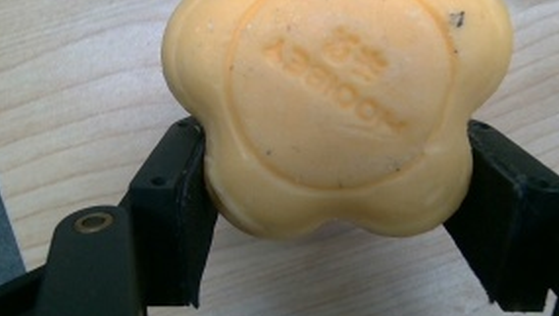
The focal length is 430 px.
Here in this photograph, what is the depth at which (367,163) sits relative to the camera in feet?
0.232

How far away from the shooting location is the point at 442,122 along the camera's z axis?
0.070m

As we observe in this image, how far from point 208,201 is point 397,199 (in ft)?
0.124

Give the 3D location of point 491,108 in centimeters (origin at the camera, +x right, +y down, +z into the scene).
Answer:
(6.4, -1.5, 12.8)

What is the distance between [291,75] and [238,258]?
0.278ft

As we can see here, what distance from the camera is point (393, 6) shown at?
0.065 metres

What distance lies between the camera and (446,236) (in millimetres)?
133

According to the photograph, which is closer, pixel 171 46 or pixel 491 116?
pixel 171 46

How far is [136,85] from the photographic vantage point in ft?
0.439

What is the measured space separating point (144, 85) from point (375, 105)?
8.9cm

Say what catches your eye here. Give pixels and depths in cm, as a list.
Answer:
- orange flower-shaped soap [338, 81]: 6.8 cm

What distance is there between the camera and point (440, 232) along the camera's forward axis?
133 millimetres

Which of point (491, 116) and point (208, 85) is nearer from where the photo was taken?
point (208, 85)

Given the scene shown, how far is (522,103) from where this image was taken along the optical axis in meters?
0.126

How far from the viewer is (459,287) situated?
0.441 feet

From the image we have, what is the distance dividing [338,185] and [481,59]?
31 mm

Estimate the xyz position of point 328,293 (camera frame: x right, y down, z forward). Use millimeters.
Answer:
(16, 43, 138)
